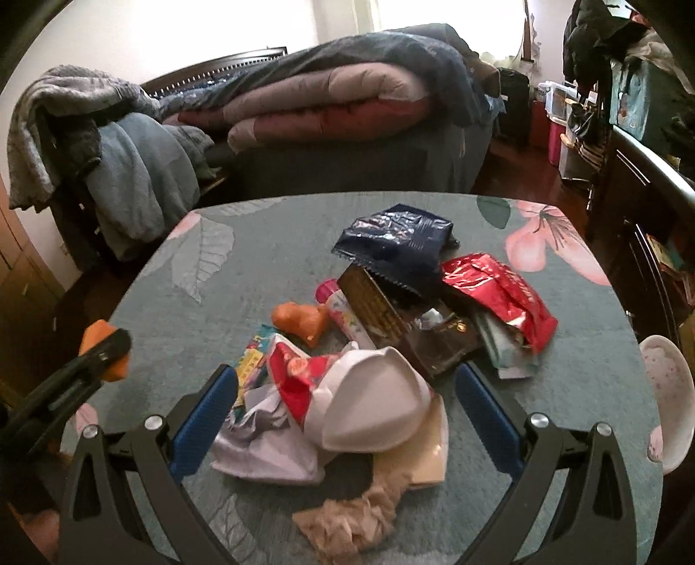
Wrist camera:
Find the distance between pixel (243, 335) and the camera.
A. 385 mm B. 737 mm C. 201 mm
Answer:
C. 201 mm
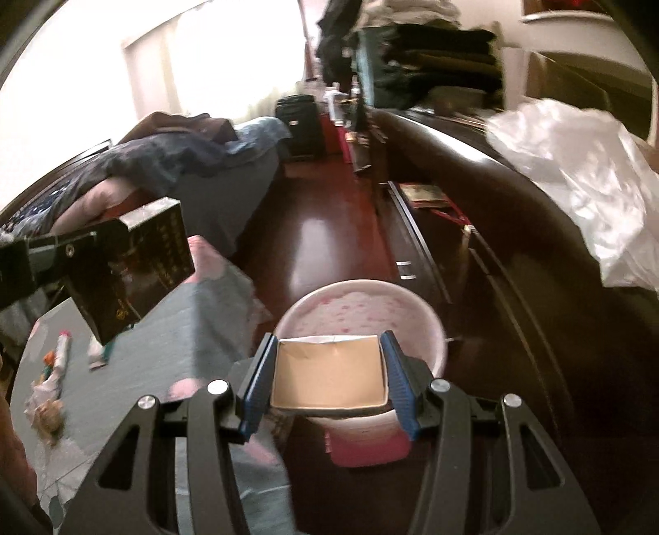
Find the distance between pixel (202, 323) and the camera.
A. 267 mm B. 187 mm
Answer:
A. 267 mm
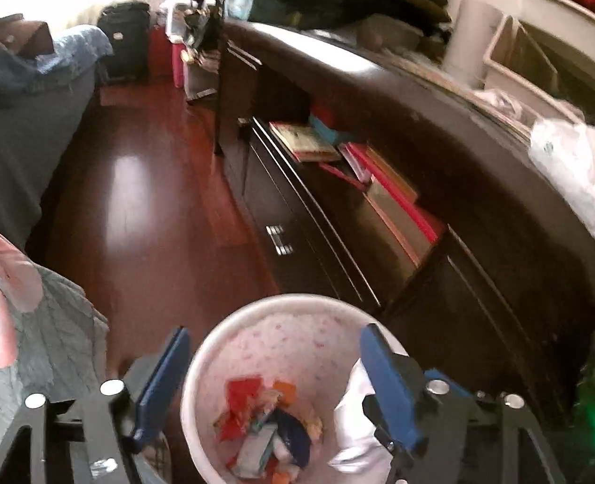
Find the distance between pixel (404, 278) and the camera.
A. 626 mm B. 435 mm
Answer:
B. 435 mm
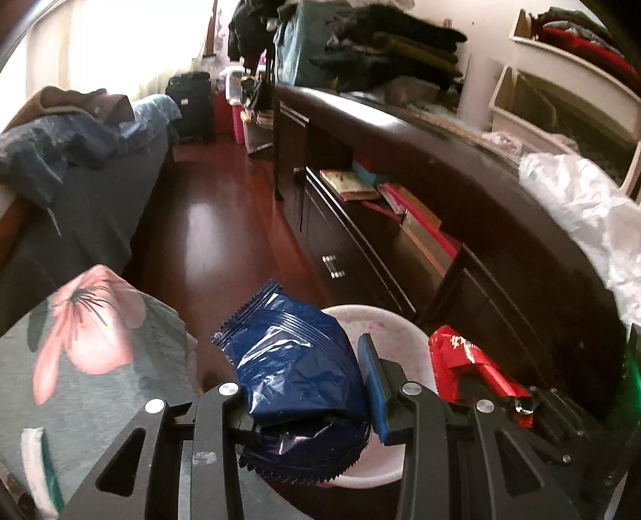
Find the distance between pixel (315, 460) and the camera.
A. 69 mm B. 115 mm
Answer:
A. 69 mm
